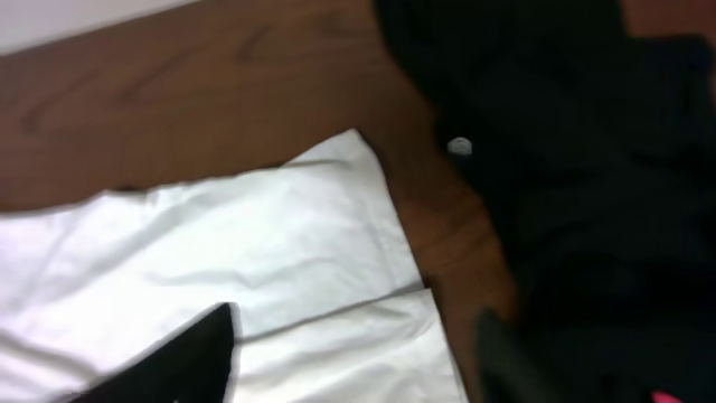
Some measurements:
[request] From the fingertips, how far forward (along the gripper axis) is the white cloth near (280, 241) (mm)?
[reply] 197 mm
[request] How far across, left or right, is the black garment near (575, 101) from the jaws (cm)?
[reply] 15.5 cm to the right
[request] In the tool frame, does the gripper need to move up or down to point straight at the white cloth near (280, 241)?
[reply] down
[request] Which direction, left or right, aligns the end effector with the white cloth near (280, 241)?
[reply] left
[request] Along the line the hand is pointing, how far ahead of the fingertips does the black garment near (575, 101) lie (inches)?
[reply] 7.5 in
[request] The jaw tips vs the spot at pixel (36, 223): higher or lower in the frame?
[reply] lower
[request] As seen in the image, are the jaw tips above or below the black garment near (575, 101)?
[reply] below
